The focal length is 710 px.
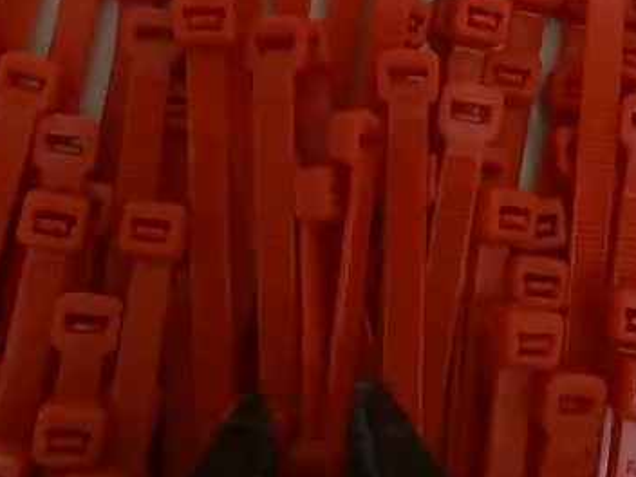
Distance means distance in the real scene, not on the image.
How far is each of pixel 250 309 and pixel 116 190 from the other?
0.027m

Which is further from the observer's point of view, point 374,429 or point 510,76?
point 510,76

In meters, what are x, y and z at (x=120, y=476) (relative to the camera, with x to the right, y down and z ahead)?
(-0.027, 0.032, 0.098)

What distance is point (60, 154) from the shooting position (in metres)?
0.105

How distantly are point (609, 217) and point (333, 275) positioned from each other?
43 millimetres

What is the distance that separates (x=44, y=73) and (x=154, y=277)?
1.38 inches

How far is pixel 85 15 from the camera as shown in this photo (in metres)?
0.110

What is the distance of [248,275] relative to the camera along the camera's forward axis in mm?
105

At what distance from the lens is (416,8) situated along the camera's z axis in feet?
0.369

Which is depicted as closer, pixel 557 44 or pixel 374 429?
pixel 374 429

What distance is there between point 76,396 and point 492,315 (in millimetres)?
60

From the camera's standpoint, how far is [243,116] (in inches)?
4.16

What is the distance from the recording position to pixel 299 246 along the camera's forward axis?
0.344 feet

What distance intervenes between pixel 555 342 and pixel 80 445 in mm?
67

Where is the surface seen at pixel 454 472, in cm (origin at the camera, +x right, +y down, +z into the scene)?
(1.3, 2.3, 7.1)

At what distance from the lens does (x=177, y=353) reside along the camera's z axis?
105mm

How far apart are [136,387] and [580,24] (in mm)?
93

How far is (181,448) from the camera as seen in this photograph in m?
0.104

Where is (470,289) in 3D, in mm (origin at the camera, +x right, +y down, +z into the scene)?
(23, 8, 107)

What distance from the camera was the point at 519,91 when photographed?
0.375 ft
